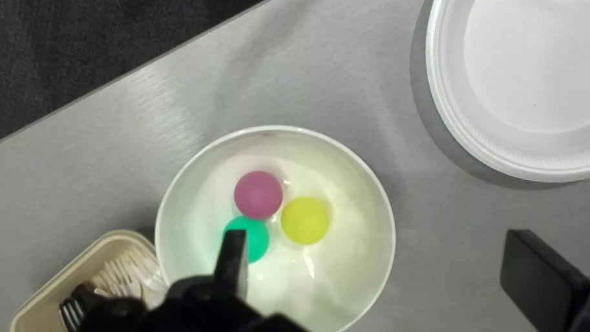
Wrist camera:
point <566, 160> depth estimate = 15.4 inches.
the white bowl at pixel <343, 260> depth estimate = 15.9 inches.
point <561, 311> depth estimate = 5.0 inches.
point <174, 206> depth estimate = 14.0 inches.
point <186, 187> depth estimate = 14.1 inches.
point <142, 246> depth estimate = 14.7 inches.
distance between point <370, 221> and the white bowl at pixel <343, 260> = 1.9 inches.
